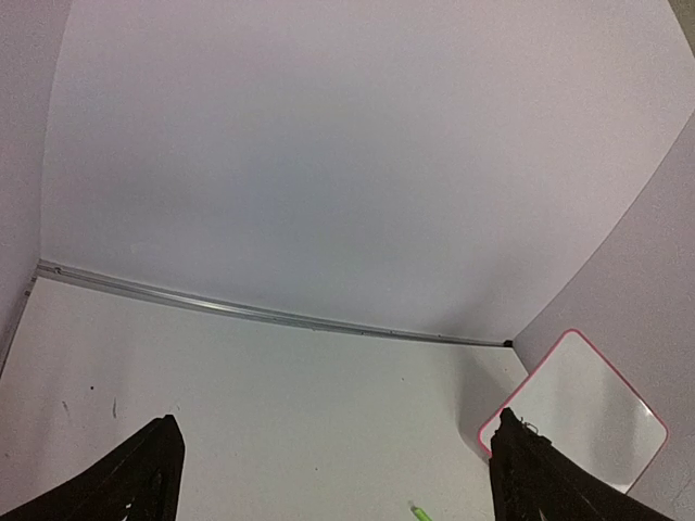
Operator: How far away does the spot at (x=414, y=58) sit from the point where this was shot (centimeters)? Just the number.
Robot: 42.2
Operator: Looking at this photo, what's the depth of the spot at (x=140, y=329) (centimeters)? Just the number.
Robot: 47.7
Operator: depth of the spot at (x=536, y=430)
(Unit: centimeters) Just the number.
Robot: 54.6
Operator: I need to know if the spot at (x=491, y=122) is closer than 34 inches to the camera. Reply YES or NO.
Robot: YES.
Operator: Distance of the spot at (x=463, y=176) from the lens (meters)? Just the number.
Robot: 0.561
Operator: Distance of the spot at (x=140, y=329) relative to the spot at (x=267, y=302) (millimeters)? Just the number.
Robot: 237
